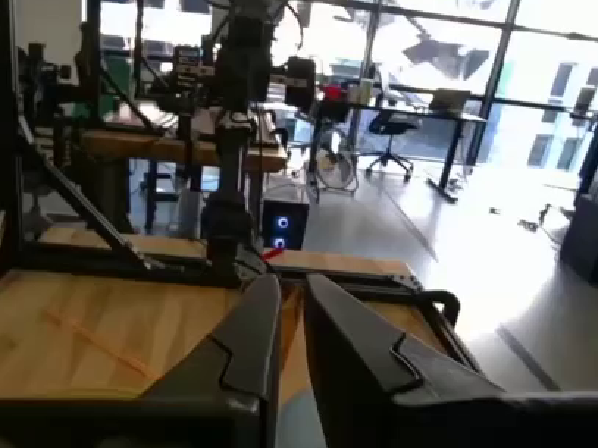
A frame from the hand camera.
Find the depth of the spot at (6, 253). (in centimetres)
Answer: 74.6cm
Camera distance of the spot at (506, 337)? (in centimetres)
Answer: 240.0cm
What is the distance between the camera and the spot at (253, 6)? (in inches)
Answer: 23.3in
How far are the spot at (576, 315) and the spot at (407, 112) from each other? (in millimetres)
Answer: 2144mm
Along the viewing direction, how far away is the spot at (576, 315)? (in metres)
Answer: 2.734m
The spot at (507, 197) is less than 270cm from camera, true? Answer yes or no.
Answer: no
